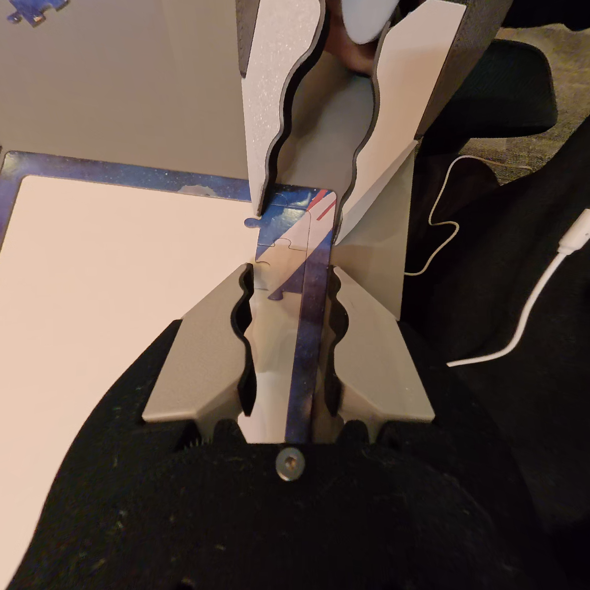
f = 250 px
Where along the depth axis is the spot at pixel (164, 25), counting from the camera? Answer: 17.5 centimeters.
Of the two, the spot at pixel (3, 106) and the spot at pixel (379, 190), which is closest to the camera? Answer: The spot at pixel (379, 190).
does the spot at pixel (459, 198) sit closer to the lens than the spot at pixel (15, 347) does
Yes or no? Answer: No.
